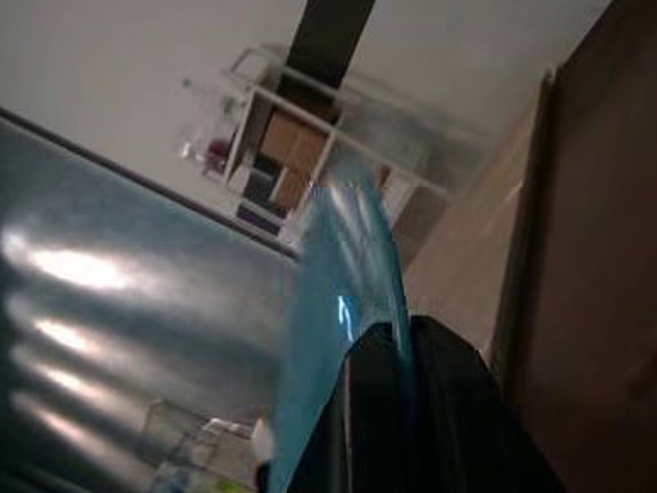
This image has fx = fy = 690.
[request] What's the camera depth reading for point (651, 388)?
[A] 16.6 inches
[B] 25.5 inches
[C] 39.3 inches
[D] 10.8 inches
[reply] D
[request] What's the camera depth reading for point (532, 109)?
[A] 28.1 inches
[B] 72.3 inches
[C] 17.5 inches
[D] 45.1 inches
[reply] A
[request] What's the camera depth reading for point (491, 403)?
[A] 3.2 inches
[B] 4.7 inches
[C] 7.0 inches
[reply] A
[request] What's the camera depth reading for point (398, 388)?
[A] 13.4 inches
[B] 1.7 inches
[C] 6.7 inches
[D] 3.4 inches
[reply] D
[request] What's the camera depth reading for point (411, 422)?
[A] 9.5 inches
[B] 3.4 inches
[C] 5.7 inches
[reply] B
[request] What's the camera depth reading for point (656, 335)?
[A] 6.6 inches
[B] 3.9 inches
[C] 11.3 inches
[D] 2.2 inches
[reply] C
